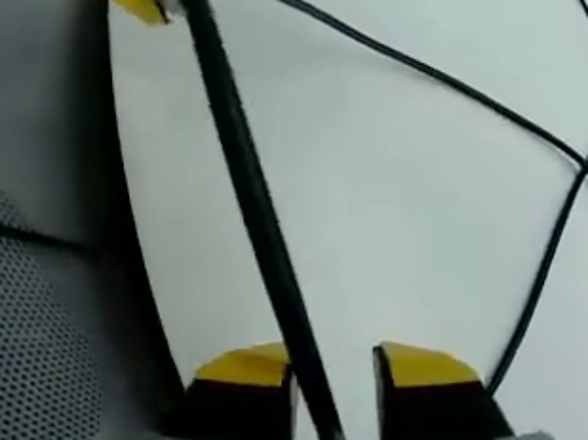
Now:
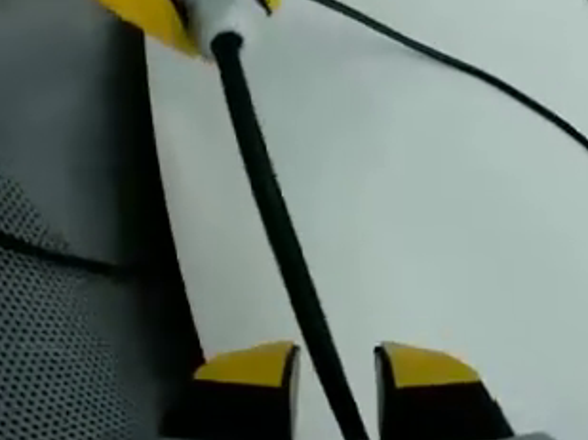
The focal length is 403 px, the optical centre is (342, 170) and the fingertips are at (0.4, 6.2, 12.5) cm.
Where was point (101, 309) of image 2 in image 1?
[68, 289]
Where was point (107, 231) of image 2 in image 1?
[71, 209]
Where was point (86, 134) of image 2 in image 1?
[50, 114]
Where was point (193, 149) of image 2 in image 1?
[154, 126]
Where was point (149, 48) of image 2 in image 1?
[112, 18]
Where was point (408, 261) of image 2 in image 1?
[371, 249]
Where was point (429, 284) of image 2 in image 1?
[393, 273]
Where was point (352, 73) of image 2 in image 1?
[319, 72]
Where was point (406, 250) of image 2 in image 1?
[369, 238]
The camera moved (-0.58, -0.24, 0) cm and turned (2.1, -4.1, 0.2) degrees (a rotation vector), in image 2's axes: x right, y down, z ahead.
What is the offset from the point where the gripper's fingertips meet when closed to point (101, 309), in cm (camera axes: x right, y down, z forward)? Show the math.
In image 1: (68, 289)
Lens distortion: too large to triangulate
Depth ≈ 16.1 cm
Right of the camera ≈ -11.6 cm
Down from the camera ≈ 6.7 cm
Offset = (right, down, depth) − fingertips = (-11.6, 6.7, 16.1) − (0.4, 6.2, 12.5) = (-12.0, 0.5, 3.6) cm
Would closing now pinch that exact spot? no
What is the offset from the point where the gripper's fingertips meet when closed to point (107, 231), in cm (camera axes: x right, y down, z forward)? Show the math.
In image 1: (71, 209)
Lens distortion: too large to triangulate
Depth ≈ 18.4 cm
Right of the camera ≈ -12.3 cm
Down from the camera ≈ 3.2 cm
Offset = (right, down, depth) − fingertips = (-12.3, 3.2, 18.4) − (0.4, 6.2, 12.5) = (-12.7, -3.0, 5.9) cm
Would closing now pinch that exact spot? no
